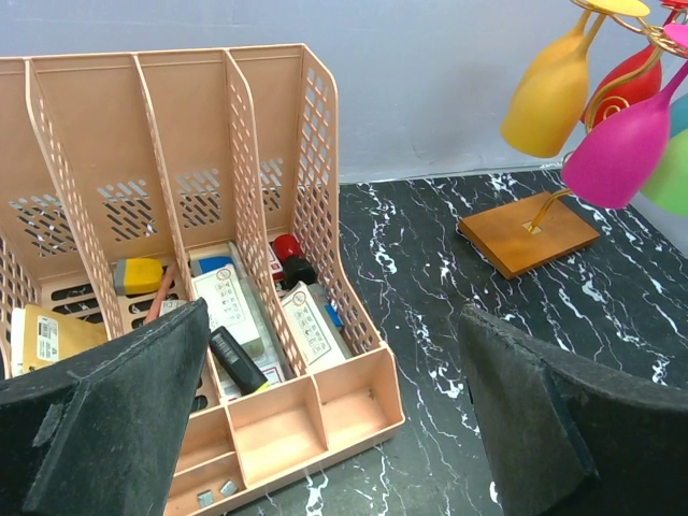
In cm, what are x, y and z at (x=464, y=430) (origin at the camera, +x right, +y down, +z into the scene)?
(14.2, 18.8, 46.4)

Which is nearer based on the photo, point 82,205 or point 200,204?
point 82,205

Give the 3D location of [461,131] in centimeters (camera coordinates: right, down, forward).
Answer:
(22.6, -23.3, 75.7)

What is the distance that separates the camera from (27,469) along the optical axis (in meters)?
0.064

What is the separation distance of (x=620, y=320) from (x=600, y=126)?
303 mm

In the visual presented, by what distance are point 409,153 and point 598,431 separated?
0.727 m

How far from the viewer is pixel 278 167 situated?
524 mm

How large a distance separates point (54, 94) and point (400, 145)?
0.523 meters

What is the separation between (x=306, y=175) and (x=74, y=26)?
31.9 cm

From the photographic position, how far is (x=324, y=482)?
41.1cm

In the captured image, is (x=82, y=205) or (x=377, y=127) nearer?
(x=82, y=205)

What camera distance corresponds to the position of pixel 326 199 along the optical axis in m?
0.464

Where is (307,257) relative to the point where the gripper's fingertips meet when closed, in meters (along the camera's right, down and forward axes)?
(-0.036, -0.024, 0.418)

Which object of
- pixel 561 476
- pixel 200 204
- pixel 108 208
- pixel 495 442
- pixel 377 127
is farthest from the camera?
pixel 377 127

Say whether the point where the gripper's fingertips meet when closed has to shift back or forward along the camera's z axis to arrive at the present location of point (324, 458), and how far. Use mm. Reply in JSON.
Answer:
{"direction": "forward", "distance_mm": 240}

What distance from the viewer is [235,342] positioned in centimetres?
42.9

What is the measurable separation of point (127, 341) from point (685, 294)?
0.818m

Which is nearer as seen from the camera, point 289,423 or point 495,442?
point 495,442

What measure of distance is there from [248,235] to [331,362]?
0.177 m

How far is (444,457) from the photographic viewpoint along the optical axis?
0.442m

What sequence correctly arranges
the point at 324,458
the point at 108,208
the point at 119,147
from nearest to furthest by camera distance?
the point at 324,458, the point at 119,147, the point at 108,208

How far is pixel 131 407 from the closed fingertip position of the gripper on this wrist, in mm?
72

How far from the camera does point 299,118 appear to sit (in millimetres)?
478

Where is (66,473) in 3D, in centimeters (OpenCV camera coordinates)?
(-4.7, 3.7, 7.2)

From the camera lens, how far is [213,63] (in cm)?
39.4

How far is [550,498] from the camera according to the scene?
8.3 cm

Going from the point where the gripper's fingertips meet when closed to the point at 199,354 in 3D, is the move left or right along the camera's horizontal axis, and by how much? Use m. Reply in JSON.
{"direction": "left", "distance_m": 0.044}
